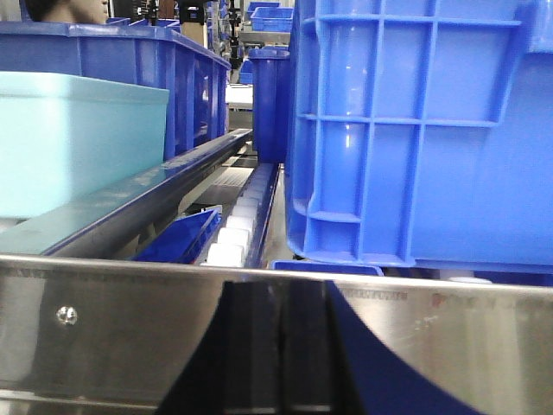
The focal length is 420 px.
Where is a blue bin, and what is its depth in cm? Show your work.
Pixel: (271, 60)
Edges: (268, 47), (275, 161)
Span in the image = √((275 − 268)² + (161 − 47)²) = 114 px
Real span ≈ 17.0 cm
Depth = focal length × real span / span in the image = 420 × 17.0 / 114 = 62.6 cm
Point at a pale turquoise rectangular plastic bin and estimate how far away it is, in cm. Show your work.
Pixel: (78, 134)
Edges: (84, 78), (84, 194)
Span in the image = 194 − 78 = 116 px
Real span ≈ 8.8 cm
Depth = focal length × real span / span in the image = 420 × 8.8 / 116 = 31.9 cm
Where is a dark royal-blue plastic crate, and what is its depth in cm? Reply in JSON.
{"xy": [141, 55], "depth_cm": 50.4}
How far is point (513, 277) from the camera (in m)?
0.290
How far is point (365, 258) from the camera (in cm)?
26.1
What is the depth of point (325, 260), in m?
0.269
